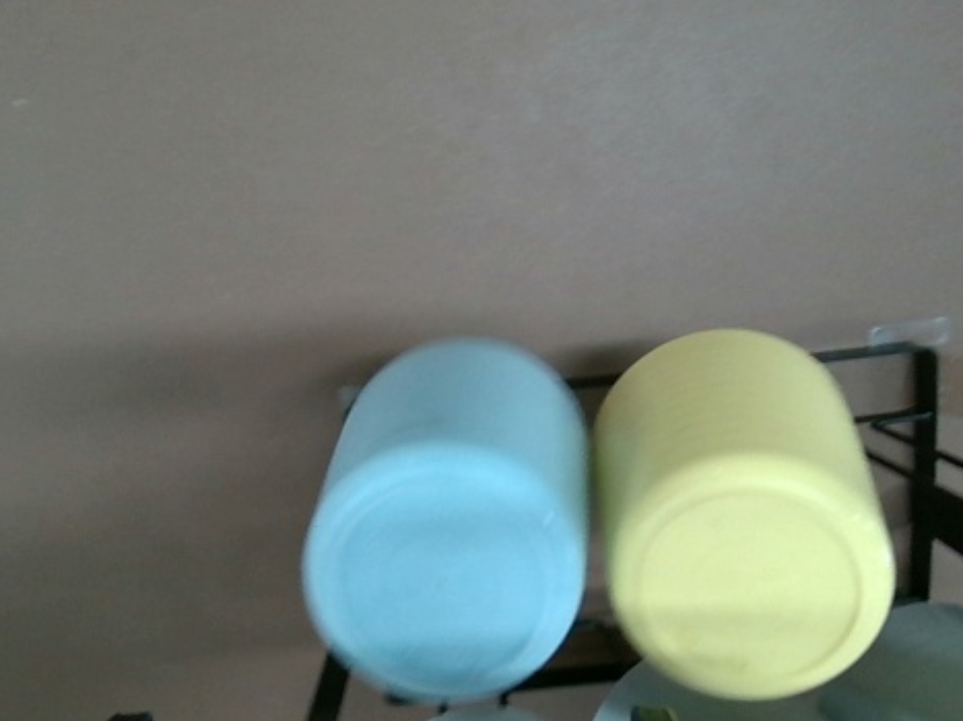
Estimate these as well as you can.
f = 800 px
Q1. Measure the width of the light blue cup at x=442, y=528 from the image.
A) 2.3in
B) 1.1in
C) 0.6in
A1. A) 2.3in

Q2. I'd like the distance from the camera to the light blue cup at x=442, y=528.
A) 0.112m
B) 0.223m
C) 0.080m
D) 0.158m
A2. D) 0.158m

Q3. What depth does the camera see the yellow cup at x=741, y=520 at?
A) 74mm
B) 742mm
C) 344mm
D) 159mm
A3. D) 159mm

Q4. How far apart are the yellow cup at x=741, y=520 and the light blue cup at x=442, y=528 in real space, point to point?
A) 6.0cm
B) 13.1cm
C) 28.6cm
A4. A) 6.0cm

